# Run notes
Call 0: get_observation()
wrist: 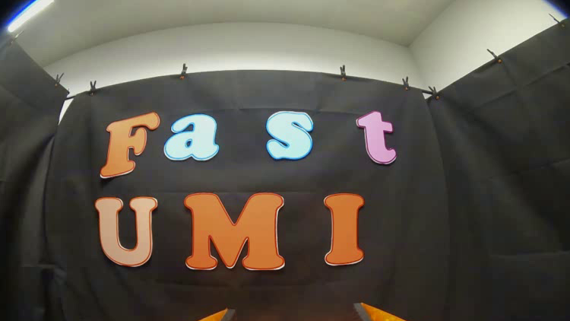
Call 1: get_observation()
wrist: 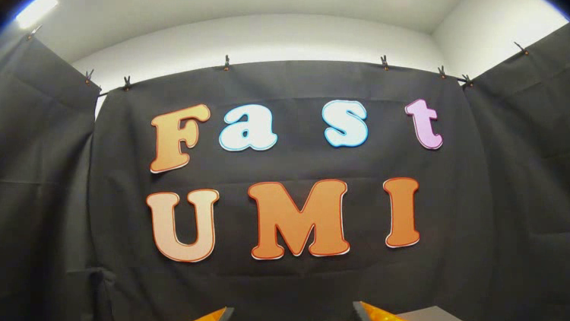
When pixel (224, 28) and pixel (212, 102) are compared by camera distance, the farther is pixel (224, 28).
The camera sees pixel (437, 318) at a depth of 0.386 meters.
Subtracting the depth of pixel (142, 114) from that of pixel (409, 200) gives -0.225 meters.
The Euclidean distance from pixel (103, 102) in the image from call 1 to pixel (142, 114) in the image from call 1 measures 0.401 meters.
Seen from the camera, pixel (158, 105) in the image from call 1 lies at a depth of 1.210 meters.
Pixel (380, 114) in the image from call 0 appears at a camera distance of 1.333 meters.
